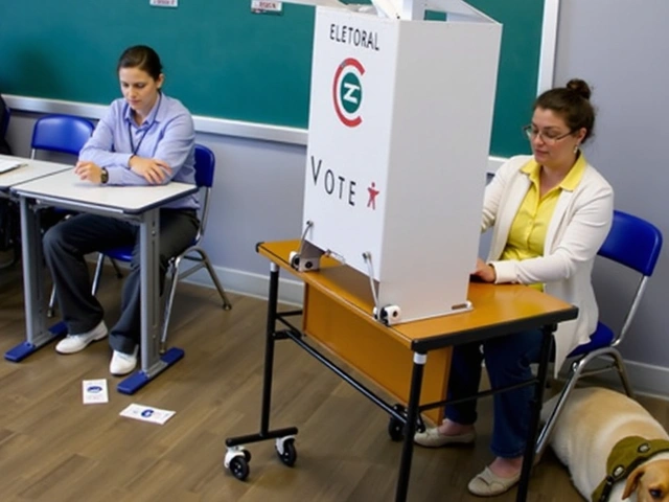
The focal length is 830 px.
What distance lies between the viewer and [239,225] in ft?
13.0

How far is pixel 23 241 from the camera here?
318 centimetres

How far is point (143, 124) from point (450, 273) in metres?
1.79

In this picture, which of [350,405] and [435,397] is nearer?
[435,397]

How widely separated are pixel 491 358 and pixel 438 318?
1.49ft

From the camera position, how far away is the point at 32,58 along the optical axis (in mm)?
4113

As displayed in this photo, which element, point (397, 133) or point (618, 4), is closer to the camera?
point (397, 133)

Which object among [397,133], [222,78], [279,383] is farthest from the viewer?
[222,78]

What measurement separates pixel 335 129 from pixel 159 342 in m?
1.56

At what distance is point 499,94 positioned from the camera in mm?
3268

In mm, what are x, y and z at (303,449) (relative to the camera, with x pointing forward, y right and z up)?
(2752, -102, -655)

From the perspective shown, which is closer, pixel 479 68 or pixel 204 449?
pixel 479 68

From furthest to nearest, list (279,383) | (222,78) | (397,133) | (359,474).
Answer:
(222,78)
(279,383)
(359,474)
(397,133)

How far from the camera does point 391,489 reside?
2557 mm

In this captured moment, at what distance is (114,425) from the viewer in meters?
2.82

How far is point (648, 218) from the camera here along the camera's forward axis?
3135mm

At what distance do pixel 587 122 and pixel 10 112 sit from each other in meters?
3.01

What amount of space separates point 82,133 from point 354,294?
2.25 meters

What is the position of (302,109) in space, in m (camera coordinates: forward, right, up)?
(3.67, -0.14, 0.62)

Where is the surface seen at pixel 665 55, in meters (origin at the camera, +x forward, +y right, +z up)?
(2.97, 1.18, 0.70)

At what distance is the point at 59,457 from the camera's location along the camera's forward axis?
103 inches

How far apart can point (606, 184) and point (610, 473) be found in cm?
84

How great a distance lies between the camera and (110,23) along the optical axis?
3.91 m
